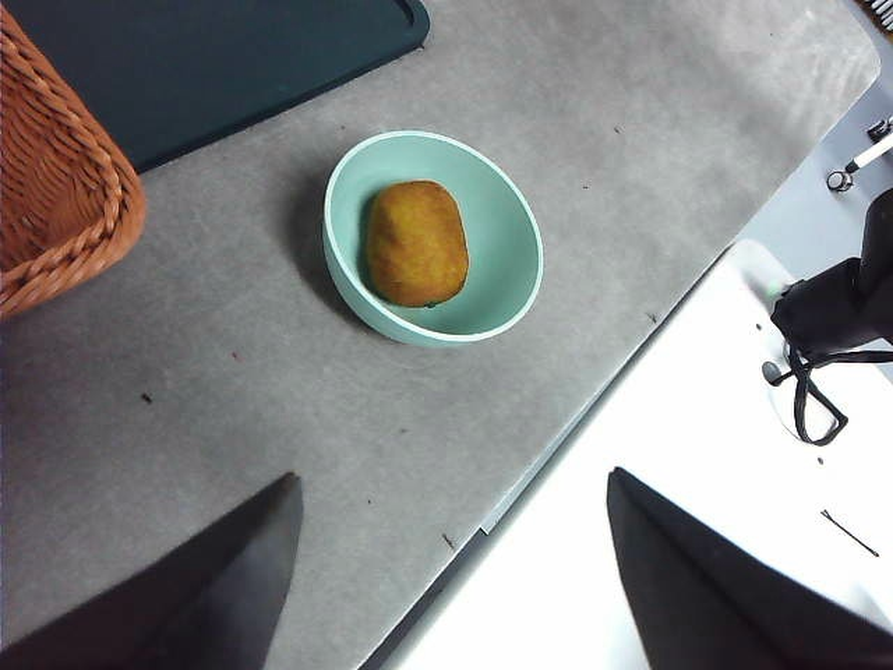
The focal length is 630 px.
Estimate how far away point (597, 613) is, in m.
0.343
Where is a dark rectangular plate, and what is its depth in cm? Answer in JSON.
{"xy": [209, 63], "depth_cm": 35.7}
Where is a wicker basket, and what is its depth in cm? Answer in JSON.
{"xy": [49, 182], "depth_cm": 26.8}
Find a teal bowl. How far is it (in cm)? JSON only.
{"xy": [514, 244], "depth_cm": 36.0}
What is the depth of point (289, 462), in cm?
30.2
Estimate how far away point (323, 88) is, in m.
0.388
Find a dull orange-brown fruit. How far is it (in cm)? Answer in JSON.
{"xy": [415, 242], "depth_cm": 32.4}
